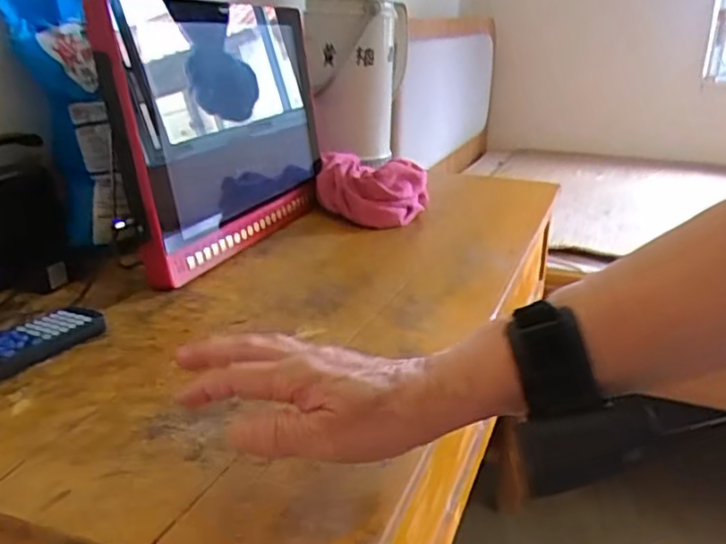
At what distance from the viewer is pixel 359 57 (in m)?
1.036

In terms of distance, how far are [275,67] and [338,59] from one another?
1.714 metres

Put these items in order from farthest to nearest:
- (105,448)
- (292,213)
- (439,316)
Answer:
(292,213) → (439,316) → (105,448)

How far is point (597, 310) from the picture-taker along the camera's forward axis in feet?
1.103

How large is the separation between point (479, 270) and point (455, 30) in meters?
1.144

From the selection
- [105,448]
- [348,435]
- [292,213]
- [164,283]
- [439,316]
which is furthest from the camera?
[292,213]

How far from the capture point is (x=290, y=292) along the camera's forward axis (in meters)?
0.669

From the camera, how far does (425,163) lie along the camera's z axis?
1.971 metres

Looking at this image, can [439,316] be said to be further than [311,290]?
No

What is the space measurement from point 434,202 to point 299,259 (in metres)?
0.287

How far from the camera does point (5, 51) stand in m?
0.650

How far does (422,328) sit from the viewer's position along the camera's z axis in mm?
589

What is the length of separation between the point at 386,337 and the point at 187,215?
2264 mm

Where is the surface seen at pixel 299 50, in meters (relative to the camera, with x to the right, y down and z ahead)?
(-0.097, -0.341, 1.023)

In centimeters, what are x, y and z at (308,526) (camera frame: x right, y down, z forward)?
(-2.9, 13.7, 35.7)

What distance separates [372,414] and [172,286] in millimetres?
383

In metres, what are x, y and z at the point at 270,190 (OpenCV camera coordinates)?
(-0.132, -0.118, 0.959)

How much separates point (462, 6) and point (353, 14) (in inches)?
34.37

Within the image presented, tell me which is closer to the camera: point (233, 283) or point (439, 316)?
point (439, 316)

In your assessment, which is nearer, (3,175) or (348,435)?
(348,435)

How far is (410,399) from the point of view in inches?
13.08

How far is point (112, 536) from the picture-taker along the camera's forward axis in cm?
35.6

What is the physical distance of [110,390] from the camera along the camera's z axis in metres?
0.489
